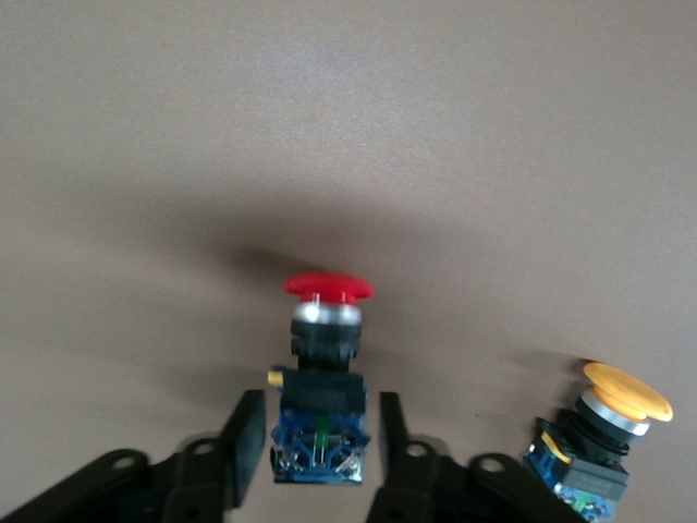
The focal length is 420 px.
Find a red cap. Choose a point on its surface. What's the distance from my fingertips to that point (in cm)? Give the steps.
Where the fingertips would meet: at (323, 416), depth ≈ 16.4 cm
Red cap: at (328, 288), depth ≈ 16.4 cm
Ahead = object depth - fingertip depth = 16.4 - 16.4 = 0.0 cm
Right of the fingertips ≈ 0.2 cm
Down from the fingertips ≈ -5.0 cm
Distance = √(ahead² + right² + down²) = √(0.0² + 0.2² + (-5.0)²) = 5.0 cm
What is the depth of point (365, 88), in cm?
17.9
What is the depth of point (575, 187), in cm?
19.4
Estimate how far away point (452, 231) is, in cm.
19.5
